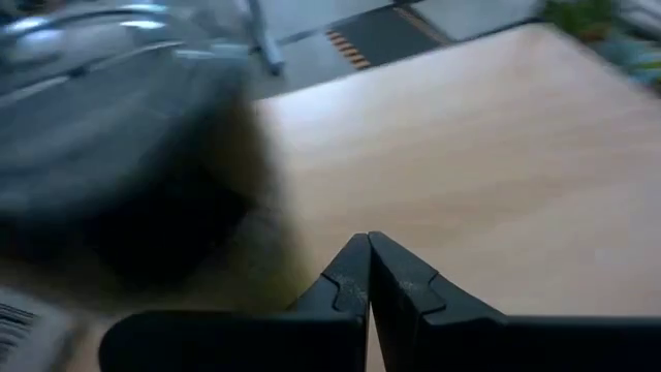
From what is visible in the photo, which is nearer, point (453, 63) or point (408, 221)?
point (408, 221)

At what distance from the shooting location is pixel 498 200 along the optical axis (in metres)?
0.147

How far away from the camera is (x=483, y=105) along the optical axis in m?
0.182

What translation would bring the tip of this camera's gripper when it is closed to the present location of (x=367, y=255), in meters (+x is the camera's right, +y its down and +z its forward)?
(-0.001, -0.002, -0.023)

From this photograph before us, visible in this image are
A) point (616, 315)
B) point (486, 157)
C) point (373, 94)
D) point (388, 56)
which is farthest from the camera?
point (388, 56)

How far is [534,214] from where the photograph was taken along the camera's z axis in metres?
0.142

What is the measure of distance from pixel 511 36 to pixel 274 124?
6.49 inches

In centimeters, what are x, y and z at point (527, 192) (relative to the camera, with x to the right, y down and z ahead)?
(8.7, 0.2, 14.9)

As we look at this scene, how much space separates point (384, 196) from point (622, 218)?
9.9 cm

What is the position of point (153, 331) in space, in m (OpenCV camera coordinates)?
(-0.019, 0.015, 0.035)

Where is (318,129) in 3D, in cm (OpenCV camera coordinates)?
(-0.8, -3.2, 17.9)

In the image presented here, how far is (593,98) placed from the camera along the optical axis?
0.179 metres

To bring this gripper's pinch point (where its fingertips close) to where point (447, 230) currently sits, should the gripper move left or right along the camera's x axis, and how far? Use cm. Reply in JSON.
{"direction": "right", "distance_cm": 3.8}

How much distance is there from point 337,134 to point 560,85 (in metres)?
0.130

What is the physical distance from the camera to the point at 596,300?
12.1cm

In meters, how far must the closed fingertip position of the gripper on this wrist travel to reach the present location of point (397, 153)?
0.071

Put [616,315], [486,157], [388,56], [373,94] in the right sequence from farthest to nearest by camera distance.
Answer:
[388,56]
[373,94]
[486,157]
[616,315]

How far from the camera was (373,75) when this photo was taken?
20.3 centimetres

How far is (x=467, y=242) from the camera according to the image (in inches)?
5.40

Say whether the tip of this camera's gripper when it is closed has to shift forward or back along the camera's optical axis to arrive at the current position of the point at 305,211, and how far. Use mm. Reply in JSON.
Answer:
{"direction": "forward", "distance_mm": 41}

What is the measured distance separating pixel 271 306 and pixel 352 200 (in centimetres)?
5.7

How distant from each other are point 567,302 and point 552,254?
0.019 meters

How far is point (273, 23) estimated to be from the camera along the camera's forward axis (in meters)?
1.998

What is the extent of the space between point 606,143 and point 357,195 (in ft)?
0.411

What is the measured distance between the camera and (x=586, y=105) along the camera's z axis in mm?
176

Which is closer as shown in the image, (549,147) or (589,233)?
(589,233)
